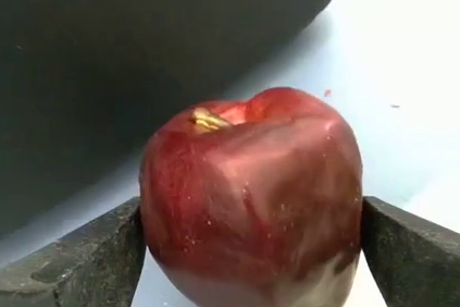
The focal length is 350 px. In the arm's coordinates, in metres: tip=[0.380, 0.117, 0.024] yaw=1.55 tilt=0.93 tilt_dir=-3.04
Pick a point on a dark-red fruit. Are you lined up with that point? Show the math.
Dark-red fruit: pixel (251, 220)
Going straight down, the gripper lands at: (255, 219)
Offset right in the image ≈ 0.001 m
Offset up in the image ≈ -0.013 m
Image right, in the arm's axes = (cos(yaw), sin(yaw)) = (cos(1.55), sin(1.55)) = (0.021, 1.000)
Image up, in the arm's axes = (-sin(yaw), cos(yaw)) = (-1.000, 0.021)
Move = offset right × image right + offset up × image up = 0.001 × (0.021, 1.000) + (-0.013) × (-1.000, 0.021) = (0.013, 0.001) m
Target = tip + move = (0.380, 0.117) + (0.013, 0.001) = (0.393, 0.118) m
Distance to move = √(0.013² + 0.001²) = 0.013 m
Lined up (within 0.02 m)? 0.013 < 0.02, so yes
